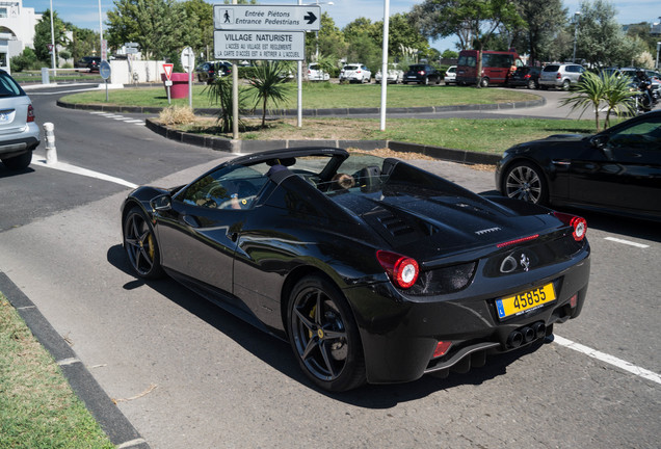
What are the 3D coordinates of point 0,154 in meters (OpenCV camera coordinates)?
(-5.62, -1.20, 11.02)

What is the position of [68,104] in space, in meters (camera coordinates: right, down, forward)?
(-11.23, -5.14, 27.69)

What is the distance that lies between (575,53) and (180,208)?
231 ft

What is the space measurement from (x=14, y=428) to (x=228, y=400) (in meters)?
1.12

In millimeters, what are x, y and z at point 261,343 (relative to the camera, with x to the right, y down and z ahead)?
(-494, 851, 4625)

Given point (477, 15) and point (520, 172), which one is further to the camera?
point (477, 15)

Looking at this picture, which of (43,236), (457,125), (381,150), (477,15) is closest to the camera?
(43,236)

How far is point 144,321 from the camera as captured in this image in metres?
5.02

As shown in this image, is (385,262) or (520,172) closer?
(385,262)

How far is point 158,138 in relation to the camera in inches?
671

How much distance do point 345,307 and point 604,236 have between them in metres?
4.97

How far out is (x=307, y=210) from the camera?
13.3ft

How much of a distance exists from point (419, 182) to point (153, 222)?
7.72ft

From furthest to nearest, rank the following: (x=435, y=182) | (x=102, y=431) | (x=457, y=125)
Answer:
(x=457, y=125)
(x=435, y=182)
(x=102, y=431)

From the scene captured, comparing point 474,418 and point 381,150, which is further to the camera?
point 381,150

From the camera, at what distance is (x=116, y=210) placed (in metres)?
8.97

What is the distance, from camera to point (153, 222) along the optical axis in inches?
219

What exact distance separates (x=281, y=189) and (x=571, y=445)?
7.54ft

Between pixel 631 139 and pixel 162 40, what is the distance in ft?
201

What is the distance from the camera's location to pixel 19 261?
261 inches

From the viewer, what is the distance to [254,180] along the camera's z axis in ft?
15.5

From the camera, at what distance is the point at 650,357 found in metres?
4.31

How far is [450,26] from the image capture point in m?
42.3
